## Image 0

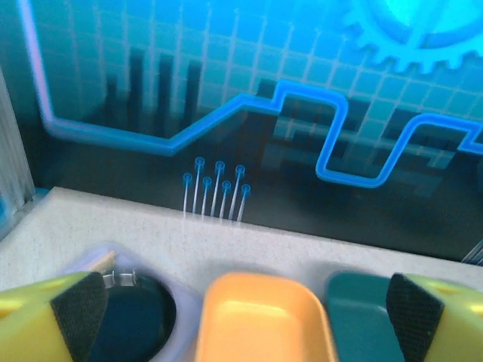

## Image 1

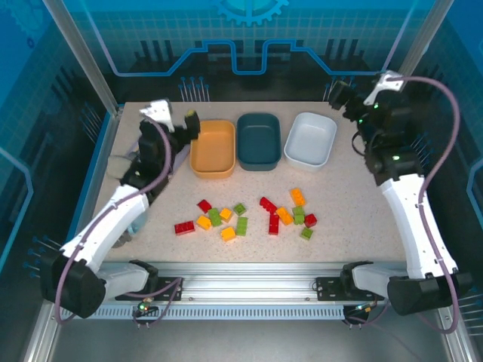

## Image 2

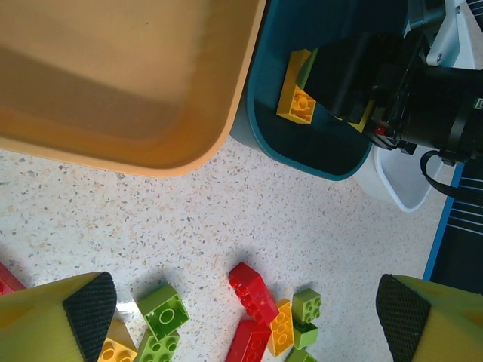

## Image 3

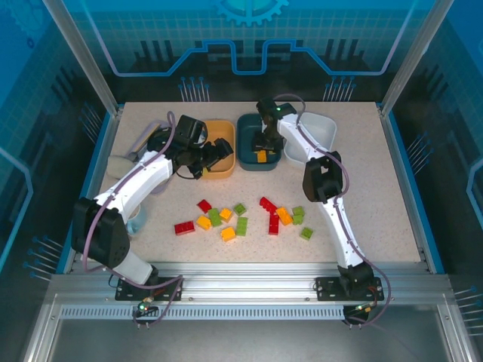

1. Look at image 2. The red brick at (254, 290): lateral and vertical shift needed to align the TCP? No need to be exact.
1 cm to the right and 15 cm down in the tool frame.
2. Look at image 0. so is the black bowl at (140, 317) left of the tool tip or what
Yes
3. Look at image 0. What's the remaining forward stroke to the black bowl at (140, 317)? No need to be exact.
Roughly 20 cm ahead of the tips.
